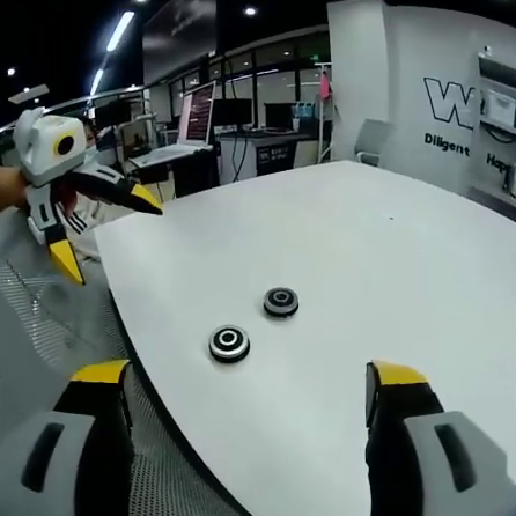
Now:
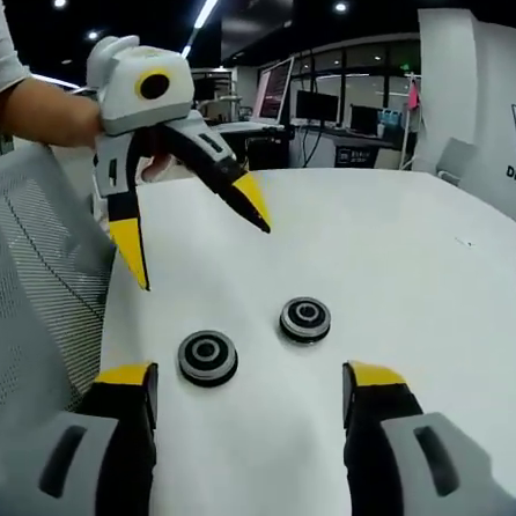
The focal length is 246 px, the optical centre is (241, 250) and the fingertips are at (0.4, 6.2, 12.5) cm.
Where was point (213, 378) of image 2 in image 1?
[236, 356]
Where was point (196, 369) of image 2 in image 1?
[223, 351]
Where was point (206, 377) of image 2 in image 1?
[231, 355]
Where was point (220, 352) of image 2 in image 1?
[237, 337]
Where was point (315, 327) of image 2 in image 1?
[288, 305]
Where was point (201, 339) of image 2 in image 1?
[223, 331]
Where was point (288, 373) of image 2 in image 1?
[281, 338]
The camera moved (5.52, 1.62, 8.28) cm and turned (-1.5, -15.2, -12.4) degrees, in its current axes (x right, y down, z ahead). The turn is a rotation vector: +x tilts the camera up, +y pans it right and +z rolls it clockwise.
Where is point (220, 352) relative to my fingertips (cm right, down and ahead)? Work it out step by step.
In image 1: (237, 337)
Lens distortion: small
Corrected for the turn = (237, 337) rotated by (1.5, 15.2, 12.4) degrees = (284, 336)
Disparity in x = 284 - 220 = 64 px
Pixels from centre = 284 - 241 = 43 px
Depth = (focal length · move right - pixels from centre · move ahead) / disparity = (246 · 5.52 - 43 · 8.28) / 64 = (1357.92 - 356.04) / 64 = 1001.88 / 64 = 15.7 cm
Right of the camera ≈ -1.4 cm
Down from the camera ≈ 6.9 cm
Offset = (right, down, depth) - fingertips = (-1.4, 6.9, 15.7) - (0.4, 6.2, 12.5) = (-1.8, 0.7, 3.2) cm
Between the fingers? no
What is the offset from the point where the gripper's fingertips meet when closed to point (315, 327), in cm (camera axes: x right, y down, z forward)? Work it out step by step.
In image 1: (288, 305)
Lens distortion: too large to triangulate
Estimated depth ≈ 17.8 cm
Right of the camera ≈ 5.7 cm
Down from the camera ≈ 6.0 cm
Offset = (right, down, depth) - fingertips = (5.7, 6.0, 17.8) - (0.4, 6.2, 12.5) = (5.3, -0.2, 5.3) cm
Between the fingers? no
